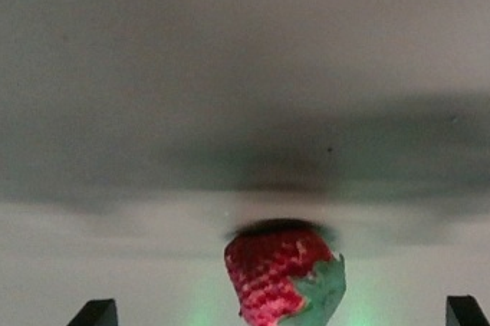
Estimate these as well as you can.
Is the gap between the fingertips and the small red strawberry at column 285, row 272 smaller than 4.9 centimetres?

yes

